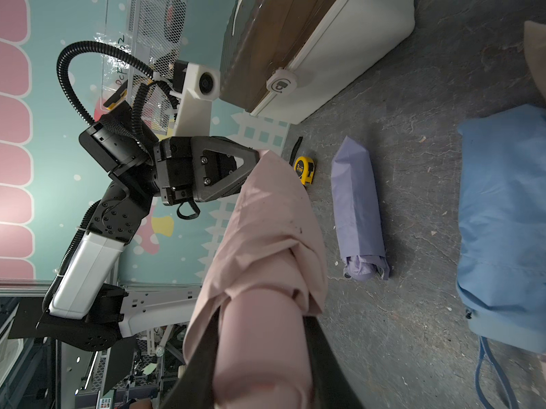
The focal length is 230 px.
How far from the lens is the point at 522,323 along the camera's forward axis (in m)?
0.186

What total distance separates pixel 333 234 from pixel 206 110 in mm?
302

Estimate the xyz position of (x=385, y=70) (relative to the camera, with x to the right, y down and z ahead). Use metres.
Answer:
(0.181, -0.203, 0.379)

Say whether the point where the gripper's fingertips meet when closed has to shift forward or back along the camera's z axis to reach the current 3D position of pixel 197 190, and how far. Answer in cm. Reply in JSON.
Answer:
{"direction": "forward", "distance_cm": 15.8}

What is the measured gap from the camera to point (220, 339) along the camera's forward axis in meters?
0.068

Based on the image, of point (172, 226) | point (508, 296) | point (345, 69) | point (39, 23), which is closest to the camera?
point (508, 296)

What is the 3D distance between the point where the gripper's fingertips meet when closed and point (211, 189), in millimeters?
173

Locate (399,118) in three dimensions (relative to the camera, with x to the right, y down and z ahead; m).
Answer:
(0.184, -0.120, 0.349)

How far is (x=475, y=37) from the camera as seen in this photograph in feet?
0.898

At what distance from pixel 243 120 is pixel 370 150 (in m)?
0.417

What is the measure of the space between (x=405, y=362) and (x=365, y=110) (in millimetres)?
352

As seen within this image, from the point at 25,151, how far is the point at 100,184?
17.1cm

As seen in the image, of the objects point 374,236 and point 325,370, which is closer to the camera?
point 325,370

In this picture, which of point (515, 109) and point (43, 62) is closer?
point (515, 109)

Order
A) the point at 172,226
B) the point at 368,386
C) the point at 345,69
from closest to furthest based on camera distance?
the point at 368,386
the point at 345,69
the point at 172,226

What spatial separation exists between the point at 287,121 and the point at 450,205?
0.394 metres

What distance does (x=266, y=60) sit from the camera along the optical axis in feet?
1.285

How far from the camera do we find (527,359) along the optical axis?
214 mm

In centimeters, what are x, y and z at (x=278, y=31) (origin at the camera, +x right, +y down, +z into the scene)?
(0.7, -24.4, 33.9)

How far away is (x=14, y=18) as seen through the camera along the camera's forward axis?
435 mm

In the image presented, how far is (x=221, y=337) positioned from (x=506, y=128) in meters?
0.266

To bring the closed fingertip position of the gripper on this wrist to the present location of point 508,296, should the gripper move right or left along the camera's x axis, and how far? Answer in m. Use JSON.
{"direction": "right", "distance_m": 0.187}

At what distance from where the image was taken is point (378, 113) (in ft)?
1.255

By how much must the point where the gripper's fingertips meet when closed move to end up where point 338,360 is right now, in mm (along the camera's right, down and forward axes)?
(111, 190, 294)

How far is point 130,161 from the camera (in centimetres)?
28.0

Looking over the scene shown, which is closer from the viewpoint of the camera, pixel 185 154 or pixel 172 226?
pixel 185 154

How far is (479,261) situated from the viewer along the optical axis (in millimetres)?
208
